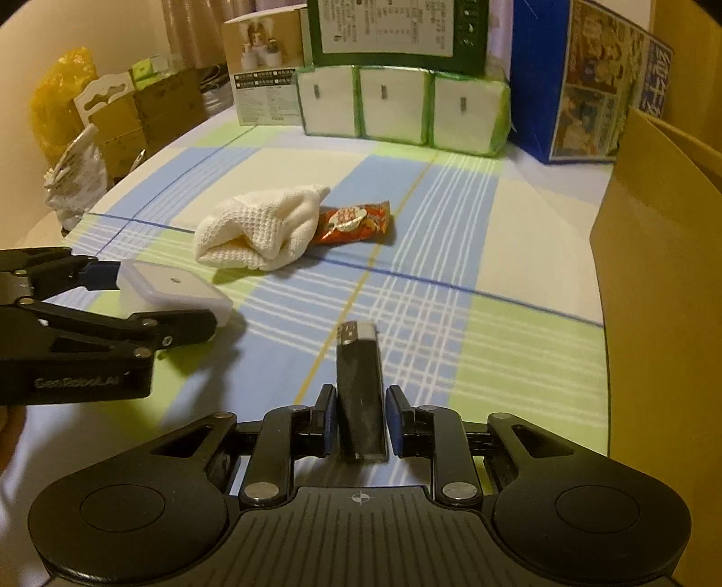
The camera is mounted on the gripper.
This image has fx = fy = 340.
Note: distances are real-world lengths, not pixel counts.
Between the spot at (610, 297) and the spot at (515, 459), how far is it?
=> 7.3 inches.
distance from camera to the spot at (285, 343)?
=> 7.7 inches.
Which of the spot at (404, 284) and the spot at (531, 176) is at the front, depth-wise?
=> The spot at (404, 284).
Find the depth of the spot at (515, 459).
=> 2.5 inches.
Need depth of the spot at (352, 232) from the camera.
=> 9.6 inches.
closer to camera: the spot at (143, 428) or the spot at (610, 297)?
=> The spot at (143, 428).
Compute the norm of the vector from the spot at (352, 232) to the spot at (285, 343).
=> 3.8 inches.
